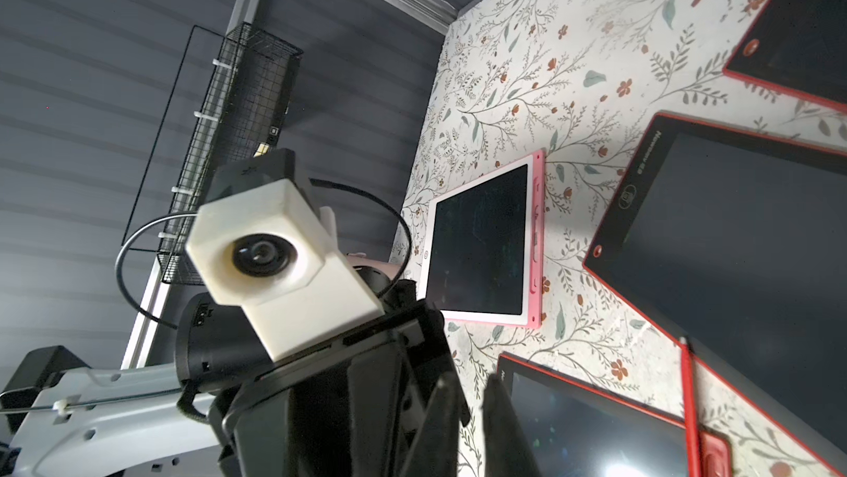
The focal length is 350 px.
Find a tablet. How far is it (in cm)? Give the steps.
Pixel: (483, 247)
Endpoints: (479, 321), (482, 175)
Span in pixels = √((482 - 479)² + (321 - 175)²) = 146 px
True span ≈ 18.3 cm
Depth = focal length · true span / span in pixels = 350 · 18.3 / 146 = 43.9 cm
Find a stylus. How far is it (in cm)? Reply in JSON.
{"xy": [695, 467], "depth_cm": 21.3}
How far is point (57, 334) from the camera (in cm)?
53.0
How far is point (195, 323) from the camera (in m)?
0.192
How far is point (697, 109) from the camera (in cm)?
27.4
